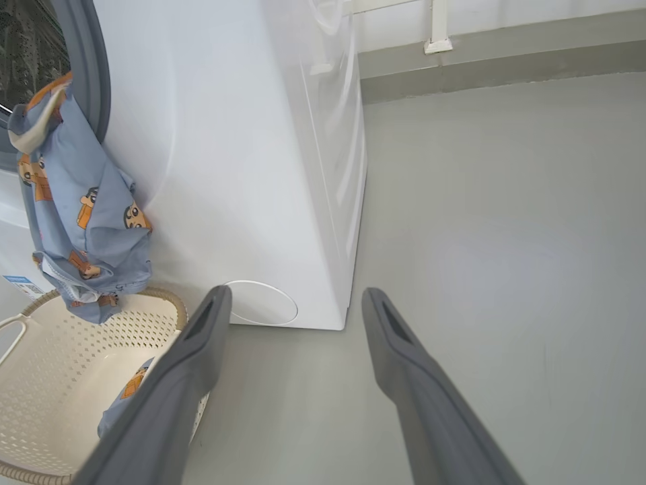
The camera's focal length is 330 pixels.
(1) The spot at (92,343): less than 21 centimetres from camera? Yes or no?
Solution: No.
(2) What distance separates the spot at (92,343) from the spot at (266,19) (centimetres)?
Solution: Around 57.1 centimetres.
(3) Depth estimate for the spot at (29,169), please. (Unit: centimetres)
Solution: Around 31.6 centimetres.
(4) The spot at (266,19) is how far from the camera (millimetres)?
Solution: Around 196 millimetres.
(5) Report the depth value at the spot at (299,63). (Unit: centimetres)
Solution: Around 25.1 centimetres.
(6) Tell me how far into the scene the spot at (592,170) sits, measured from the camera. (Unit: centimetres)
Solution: Around 60.9 centimetres.
